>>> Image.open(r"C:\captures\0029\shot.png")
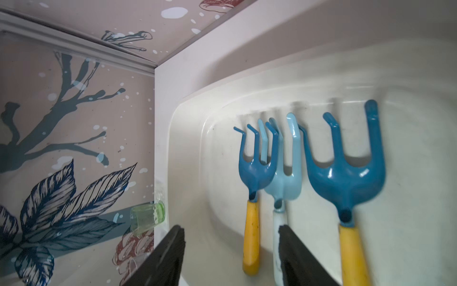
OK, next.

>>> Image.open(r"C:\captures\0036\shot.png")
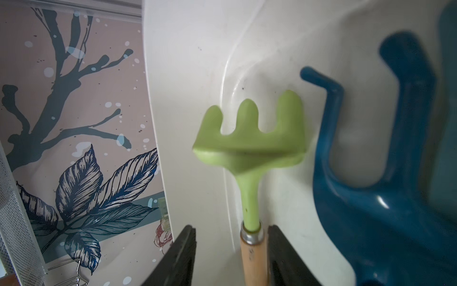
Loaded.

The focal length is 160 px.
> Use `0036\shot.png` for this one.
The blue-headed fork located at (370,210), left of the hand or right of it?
Right
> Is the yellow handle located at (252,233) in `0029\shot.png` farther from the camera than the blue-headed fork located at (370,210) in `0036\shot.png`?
Yes
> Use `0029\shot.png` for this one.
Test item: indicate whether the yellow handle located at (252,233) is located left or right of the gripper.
Right
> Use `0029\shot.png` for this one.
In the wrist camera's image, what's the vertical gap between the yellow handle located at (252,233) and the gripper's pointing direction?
Down 13.3 centimetres
